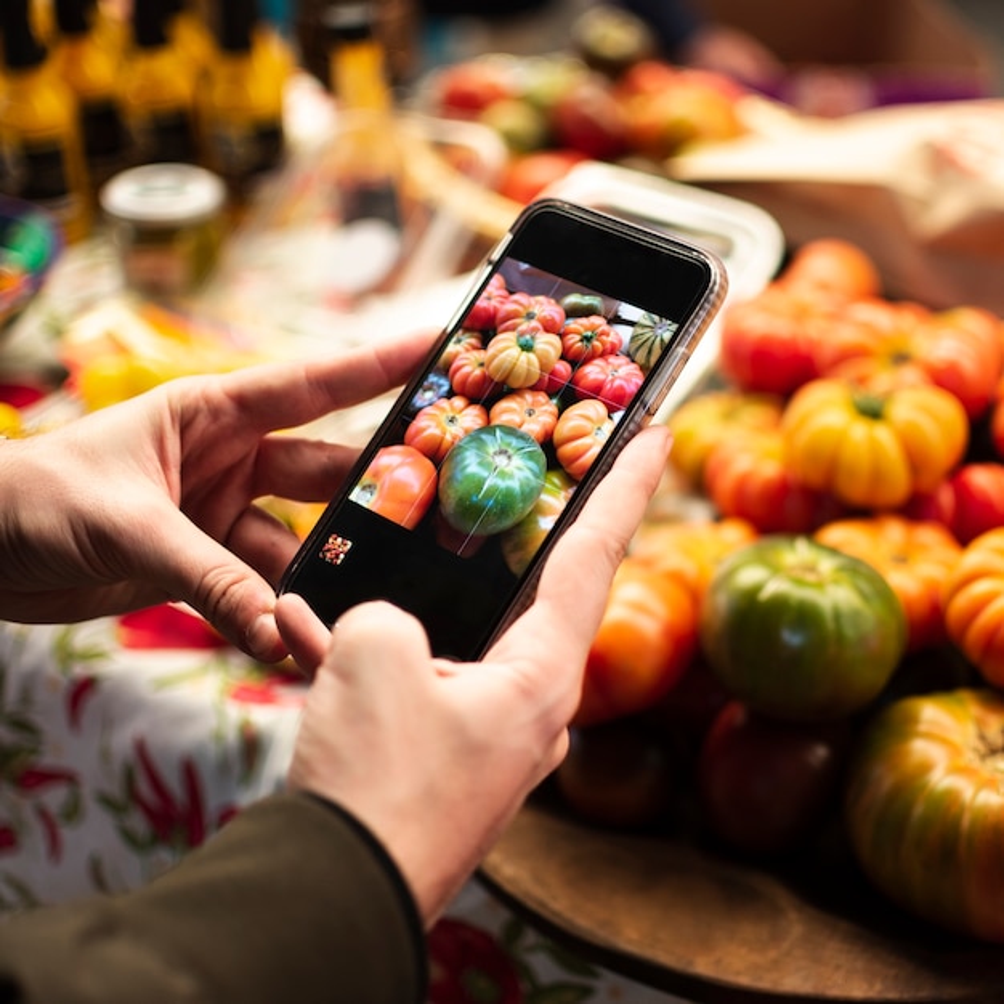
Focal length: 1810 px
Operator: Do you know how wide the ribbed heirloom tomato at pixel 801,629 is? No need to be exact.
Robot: approximately 75 mm
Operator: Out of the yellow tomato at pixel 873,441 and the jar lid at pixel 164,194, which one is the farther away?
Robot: the jar lid
